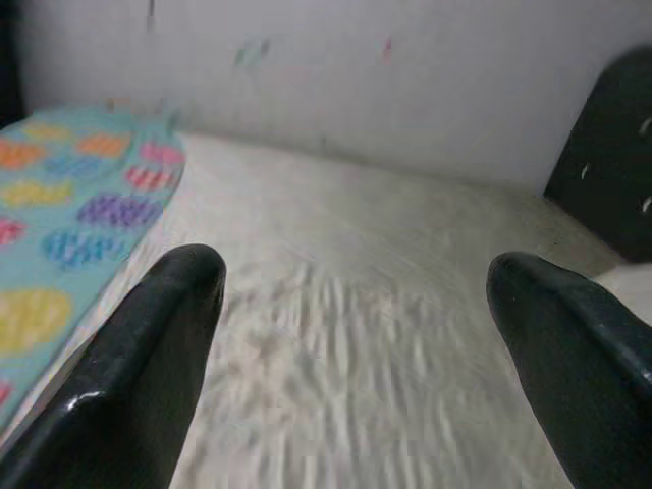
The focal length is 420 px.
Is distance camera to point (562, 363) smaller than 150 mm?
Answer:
yes
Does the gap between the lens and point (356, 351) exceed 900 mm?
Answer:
no
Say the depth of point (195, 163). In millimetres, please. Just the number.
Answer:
1132
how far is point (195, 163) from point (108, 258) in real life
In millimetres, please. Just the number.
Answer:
498
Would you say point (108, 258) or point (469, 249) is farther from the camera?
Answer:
point (469, 249)
